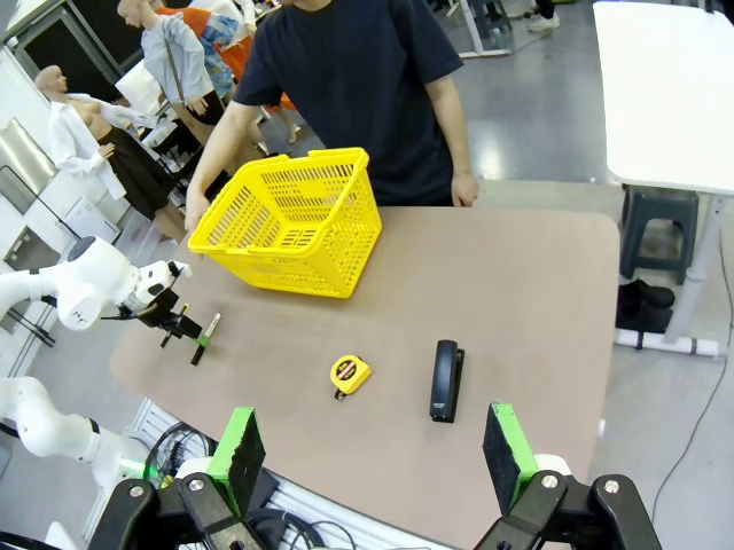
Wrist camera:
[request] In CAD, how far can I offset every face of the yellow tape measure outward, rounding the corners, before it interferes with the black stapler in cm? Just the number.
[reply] 12.3
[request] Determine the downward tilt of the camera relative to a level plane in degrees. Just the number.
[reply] 46
